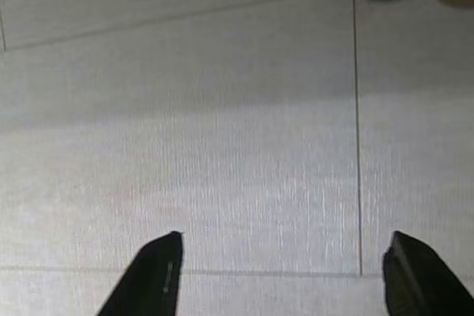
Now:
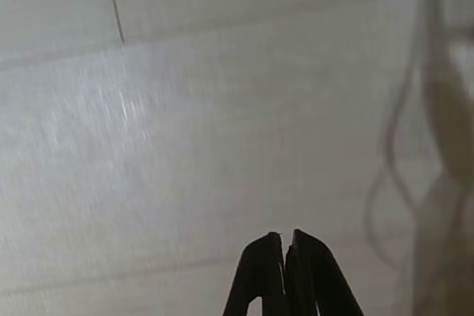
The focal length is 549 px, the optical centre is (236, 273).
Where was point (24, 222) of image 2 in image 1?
out of view
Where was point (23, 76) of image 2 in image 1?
[257, 287]
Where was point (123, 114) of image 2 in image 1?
out of view
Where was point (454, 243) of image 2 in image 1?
out of view
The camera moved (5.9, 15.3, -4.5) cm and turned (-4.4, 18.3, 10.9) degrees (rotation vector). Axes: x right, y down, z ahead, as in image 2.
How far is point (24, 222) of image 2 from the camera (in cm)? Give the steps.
Same point in image 1: out of view, so can't triangulate
Depth ≈ 49.6 cm
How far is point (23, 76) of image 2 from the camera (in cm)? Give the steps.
Same point in image 1: (257, 287)
Lens distortion: small
Without the rotation = (257, 287) rotated by (4.4, -18.3, -10.9) degrees = (77, 257)
Parallax in y = 257 - 76 = 181 px
Pixels from centre = 257 - 273 = -16 px
Depth = (focal length * move down - pixels from centre * move ahead) / parallax = (549 * 15.3 - (-16) * (-4.5)) / 181 = (8399.7 - 72) / 181 = 8327.7 / 181 = 46.0 cm
